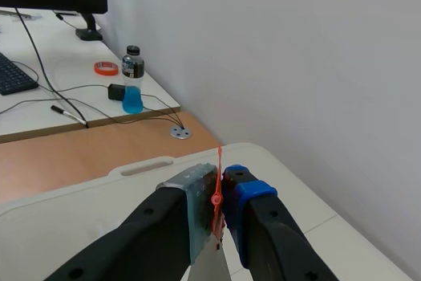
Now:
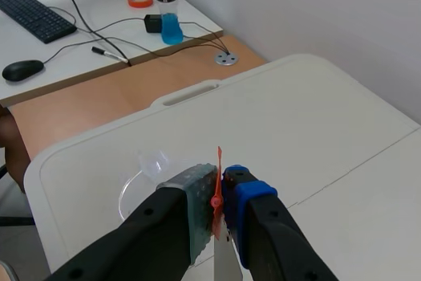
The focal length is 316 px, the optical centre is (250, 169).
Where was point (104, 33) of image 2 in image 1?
[66, 94]
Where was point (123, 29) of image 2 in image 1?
[85, 92]
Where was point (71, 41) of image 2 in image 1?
[31, 96]
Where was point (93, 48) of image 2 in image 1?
[52, 106]
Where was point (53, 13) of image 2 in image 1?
[16, 67]
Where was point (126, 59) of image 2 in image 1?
[84, 121]
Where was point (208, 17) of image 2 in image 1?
[168, 93]
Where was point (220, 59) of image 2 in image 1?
[174, 132]
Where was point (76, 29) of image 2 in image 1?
[38, 86]
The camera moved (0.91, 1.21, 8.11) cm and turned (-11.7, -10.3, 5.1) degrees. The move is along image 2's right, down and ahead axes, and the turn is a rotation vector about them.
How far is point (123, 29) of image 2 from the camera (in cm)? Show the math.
Match in image 1: (85, 92)
Lens distortion: small
Without the rotation = (85, 92) rotated by (11.7, 10.3, -5.1) degrees = (135, 41)
Parallax in x = 135 - 123 = 12 px
Pixels from centre = 135 - 250 = -115 px
Depth = (focal length × move right - pixels from centre × move ahead) / parallax = (316 × 0.91 - (-115) × 8.11) / 12 = (287.56 - (-932.65)) / 12 = 1220.21 / 12 = 101.7 cm
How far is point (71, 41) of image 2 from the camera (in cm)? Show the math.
Match in image 1: (31, 96)
Lens distortion: too large to triangulate
Depth by eye ≈ 98.1 cm
